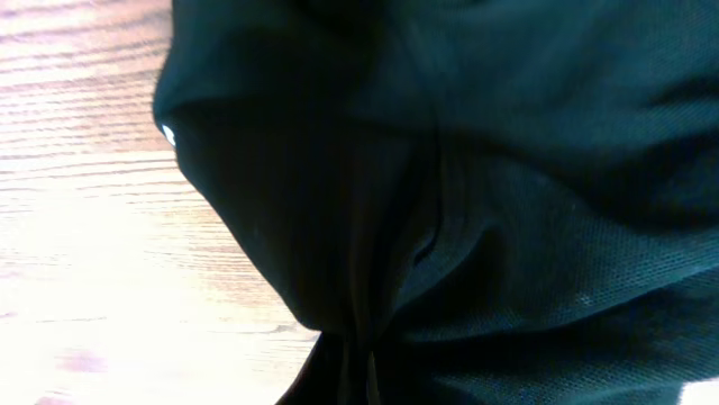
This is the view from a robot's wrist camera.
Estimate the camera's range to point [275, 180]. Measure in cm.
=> About 16.5cm.
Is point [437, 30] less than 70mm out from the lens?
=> No.
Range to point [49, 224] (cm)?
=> About 24.1cm.
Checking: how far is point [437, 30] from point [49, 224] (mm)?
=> About 271mm.
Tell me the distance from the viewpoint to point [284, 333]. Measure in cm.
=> About 29.3cm.
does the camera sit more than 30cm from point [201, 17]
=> No.
